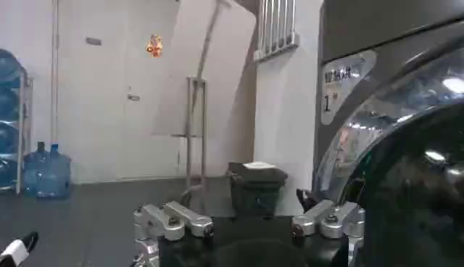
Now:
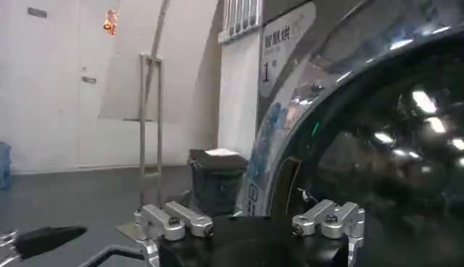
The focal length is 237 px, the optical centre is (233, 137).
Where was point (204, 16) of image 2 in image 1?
[243, 38]
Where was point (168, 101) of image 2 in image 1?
[211, 118]
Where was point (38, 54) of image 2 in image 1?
[92, 77]
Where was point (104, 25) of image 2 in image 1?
[147, 48]
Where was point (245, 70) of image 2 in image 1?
[281, 86]
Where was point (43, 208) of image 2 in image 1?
[99, 215]
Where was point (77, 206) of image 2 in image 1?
[128, 214]
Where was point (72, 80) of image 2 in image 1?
[120, 99]
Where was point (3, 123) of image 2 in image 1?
[64, 139]
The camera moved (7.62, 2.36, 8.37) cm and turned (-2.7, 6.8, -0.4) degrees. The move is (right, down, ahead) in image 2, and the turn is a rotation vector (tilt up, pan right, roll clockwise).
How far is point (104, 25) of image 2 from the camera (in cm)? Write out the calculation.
Match in image 1: (147, 48)
Lens distortion: small
Corrected for the turn = (147, 48) rotated by (2.7, -6.8, 0.4) degrees = (112, 29)
Parallax in x = 112 − 104 = 8 px, too small to triangulate
Estimated depth ≈ 299.6 cm
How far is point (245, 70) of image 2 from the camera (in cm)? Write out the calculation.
Match in image 1: (281, 86)
Lens distortion: small
Corrected for the turn = (281, 86) rotated by (2.7, -6.8, 0.4) degrees = (253, 75)
Parallax in x = 253 − 245 = 8 px, too small to triangulate
Estimated depth ≈ 194.2 cm
